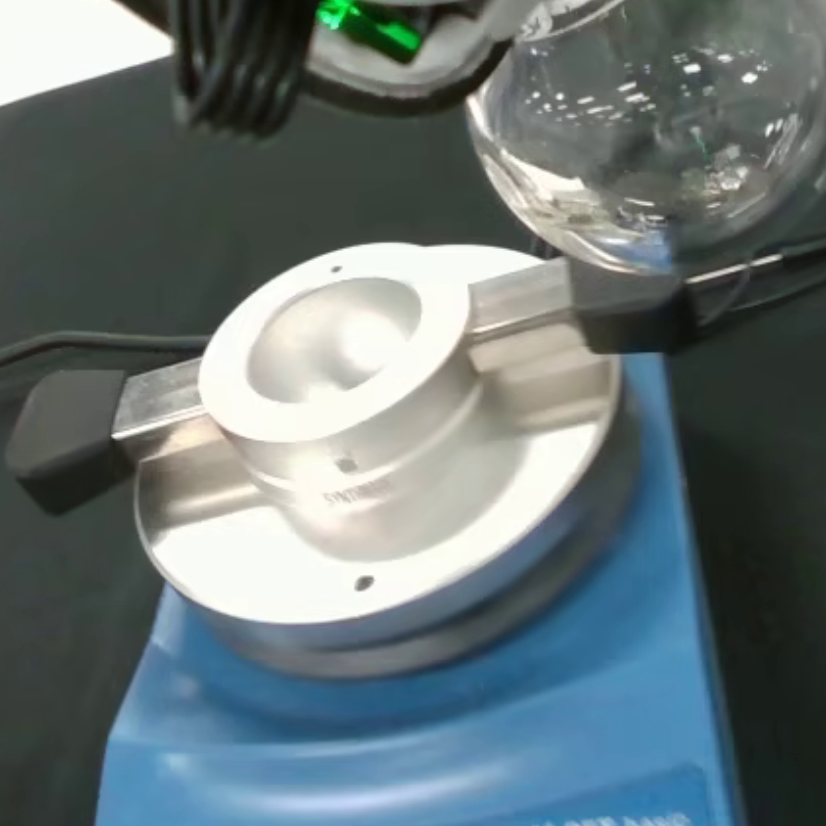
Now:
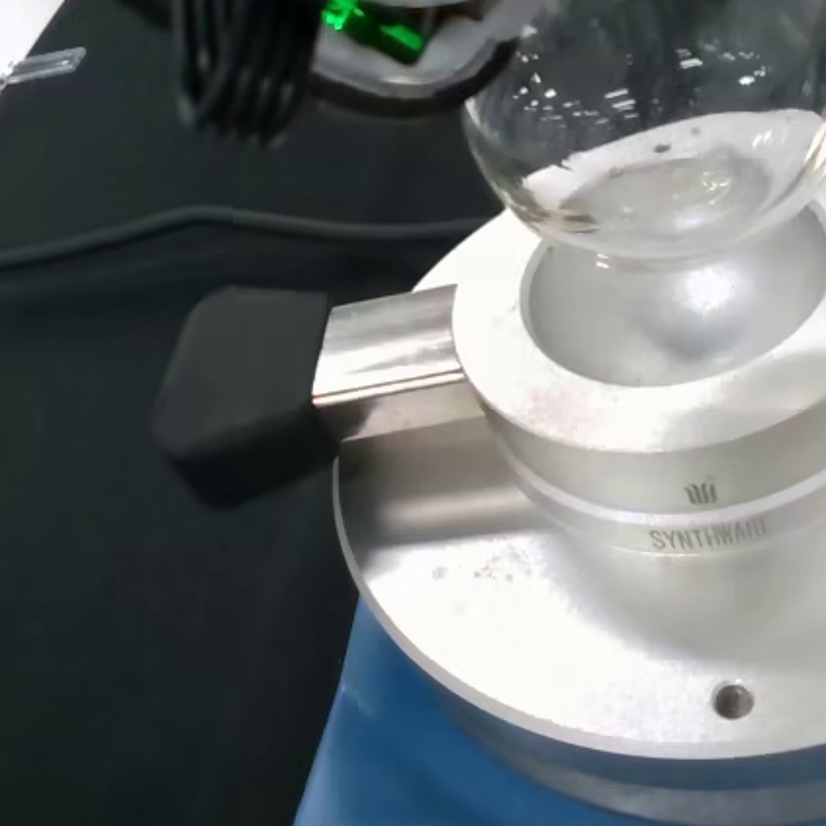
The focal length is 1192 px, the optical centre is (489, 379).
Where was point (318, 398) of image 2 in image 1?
[116, 433]
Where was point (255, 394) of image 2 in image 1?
[74, 434]
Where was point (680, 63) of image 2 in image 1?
moved
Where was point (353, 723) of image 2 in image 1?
[158, 657]
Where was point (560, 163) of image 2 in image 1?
moved
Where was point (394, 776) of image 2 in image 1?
[181, 683]
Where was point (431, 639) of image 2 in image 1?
[192, 576]
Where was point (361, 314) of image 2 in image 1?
[146, 380]
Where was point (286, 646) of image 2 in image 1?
[129, 647]
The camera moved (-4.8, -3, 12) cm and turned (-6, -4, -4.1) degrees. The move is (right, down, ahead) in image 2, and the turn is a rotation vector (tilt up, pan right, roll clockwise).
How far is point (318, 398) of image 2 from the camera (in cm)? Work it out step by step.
In image 1: (116, 433)
Lens distortion: small
Without the rotation = (116, 433) rotated by (6, 4, 4.1) degrees = (207, 285)
Disparity in y = 285 − 398 = -113 px
Pixels from centre = 285 − 379 = -94 px
Depth = (focal length × move down − pixels from centre × move ahead) / disparity = (1192 × (-3) − (-94) × 12) / (-113) = (-3576 − (-1128)) / (-113) = -2448 / (-113) = 21.7 cm
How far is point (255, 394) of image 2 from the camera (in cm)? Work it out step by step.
In image 1: (74, 434)
Lens distortion: small
Without the rotation = (74, 434) rotated by (6, 4, 4.1) degrees = (166, 283)
Disparity in y = 283 − 394 = -111 px
Pixels from centre = 283 − 379 = -96 px
Depth = (focal length × move down − pixels from centre × move ahead) / disparity = (1192 × (-3) − (-96) × 12) / (-111) = (-3576 − (-1152)) / (-111) = -2424 / (-111) = 21.8 cm
